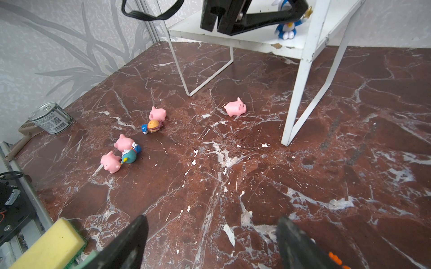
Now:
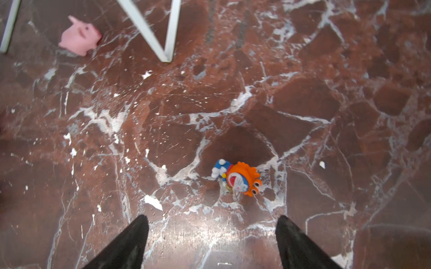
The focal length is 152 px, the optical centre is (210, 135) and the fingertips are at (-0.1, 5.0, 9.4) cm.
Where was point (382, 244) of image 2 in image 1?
out of view
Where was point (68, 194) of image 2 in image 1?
[175, 185]
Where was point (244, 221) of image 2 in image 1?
out of view
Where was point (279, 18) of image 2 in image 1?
[397, 163]
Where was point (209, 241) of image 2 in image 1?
out of view
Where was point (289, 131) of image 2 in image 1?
[393, 264]
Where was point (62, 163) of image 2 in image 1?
[183, 164]
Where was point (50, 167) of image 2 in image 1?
[175, 162]
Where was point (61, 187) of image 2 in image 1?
[174, 178]
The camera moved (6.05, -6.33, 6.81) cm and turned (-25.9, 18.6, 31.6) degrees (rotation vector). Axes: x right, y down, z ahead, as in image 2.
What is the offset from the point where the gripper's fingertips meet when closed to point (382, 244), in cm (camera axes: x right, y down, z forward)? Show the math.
In image 1: out of view, so can't triangulate
Estimated depth ≈ 15.4 cm
Right of the camera ≈ 17.6 cm
Down from the camera ≈ 10.3 cm
Offset = (right, down, depth) - fingertips = (17.6, 10.3, 15.4) - (-0.1, 5.0, 9.4) = (17.7, 5.3, 6.0) cm
Would the fingertips close on that exact spot? no
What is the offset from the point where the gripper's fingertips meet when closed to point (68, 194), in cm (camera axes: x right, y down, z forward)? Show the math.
In image 1: (175, 185)
Lens distortion: small
Corrected for the turn = (175, 185) rotated by (25.9, -18.6, -31.6) degrees = (139, 144)
Shift in x = 139 - 68 = 71 px
Pixels from centre = 139 - 210 = -71 px
Depth = (focal length * move right - pixels from centre * move ahead) / shift = (152 * 6.05 - (-71) * 6.81) / 71 = (919.6 - (-483.51)) / 71 = 1403.11 / 71 = 19.8 cm
Right of the camera ≈ -18.5 cm
Down from the camera ≈ 7.2 cm
Offset = (right, down, depth) - fingertips = (-18.5, 7.2, 19.8) - (-0.1, 5.0, 9.4) = (-18.4, 2.2, 10.4) cm
Would the fingertips close on that exact spot? no
